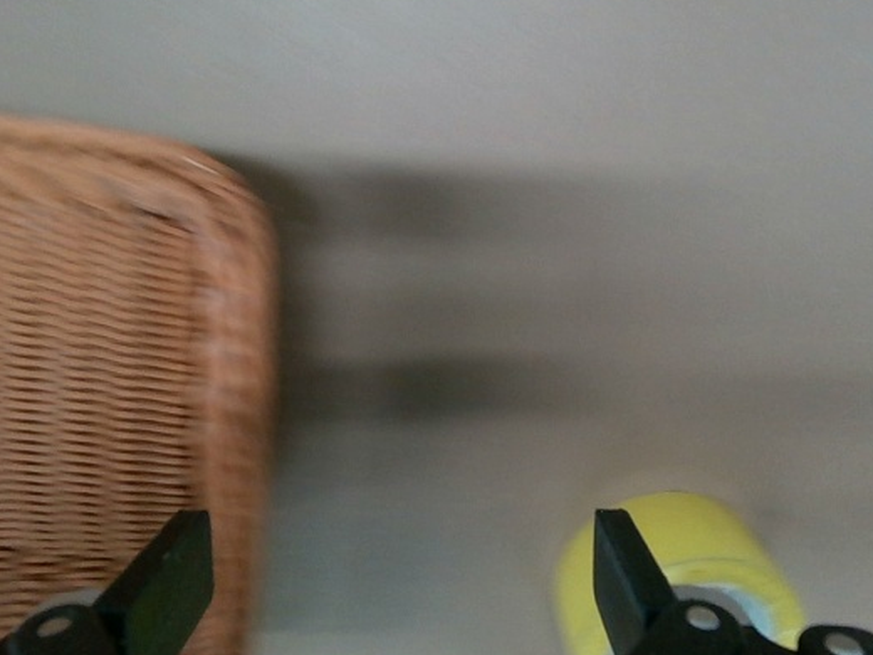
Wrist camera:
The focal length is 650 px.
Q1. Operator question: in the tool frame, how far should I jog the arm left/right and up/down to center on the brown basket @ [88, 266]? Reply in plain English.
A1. To center the brown basket @ [88, 266] on the tool axis, the gripper moves 5.6 in to the left and 2.3 in up.

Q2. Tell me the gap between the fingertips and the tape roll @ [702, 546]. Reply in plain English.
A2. The tape roll @ [702, 546] is located 7.0 in from the end effector's fingertips.

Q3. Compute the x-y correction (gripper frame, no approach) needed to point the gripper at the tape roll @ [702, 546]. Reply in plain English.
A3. To line the gripper up with the tape roll @ [702, 546] in its own frame, it should move 4.8 in to the right and 2.5 in down.

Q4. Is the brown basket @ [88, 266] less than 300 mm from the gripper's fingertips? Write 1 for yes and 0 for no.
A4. 1

